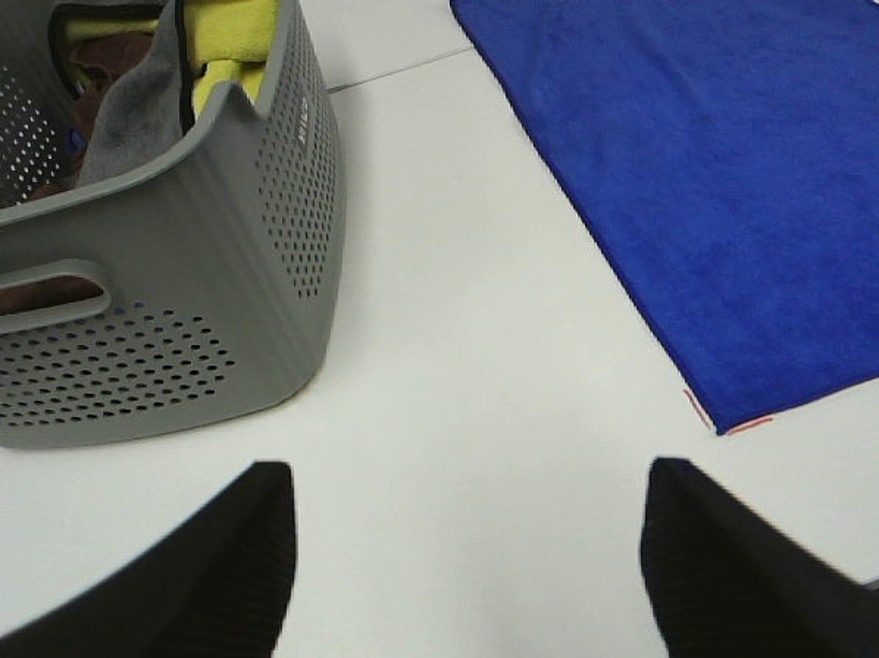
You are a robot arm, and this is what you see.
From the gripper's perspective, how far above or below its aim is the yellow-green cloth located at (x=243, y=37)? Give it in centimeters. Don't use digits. eight centimetres up
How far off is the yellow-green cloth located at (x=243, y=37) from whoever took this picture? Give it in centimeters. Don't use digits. forty-eight centimetres
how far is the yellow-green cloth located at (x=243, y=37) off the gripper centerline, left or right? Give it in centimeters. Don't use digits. fourteen centimetres to the left
